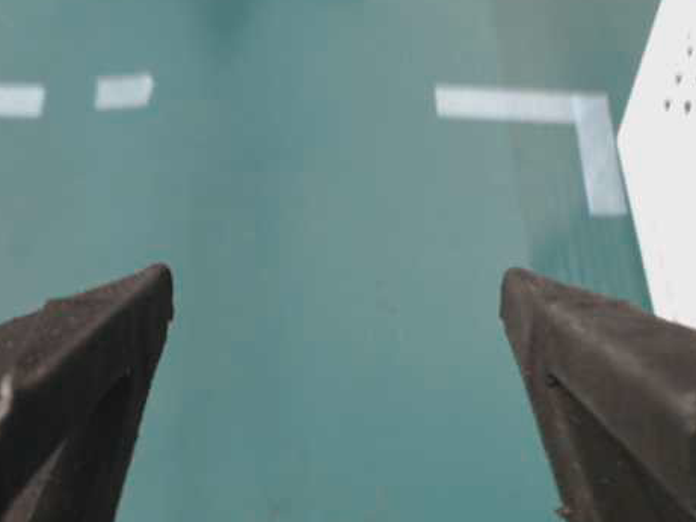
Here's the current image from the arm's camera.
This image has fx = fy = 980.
Point (x=449, y=379) lies at roughly 41.1 cm from the camera.
Looking through the camera, point (x=289, y=272) is about 43.3 cm away.
The actual distance between point (x=482, y=466) and point (x=289, y=272) is close to 11.8 cm.
Seen from the camera, point (x=482, y=466) lies at a depth of 39.2 cm.
Point (x=693, y=475) sits 9.5 cm from the camera.
The camera is separated from point (x=652, y=296) by 43.7 cm.
A straight line from point (x=652, y=296) to point (x=693, y=475) would be 35.7 cm long.
Point (x=535, y=260) lies at roughly 44.6 cm from the camera.
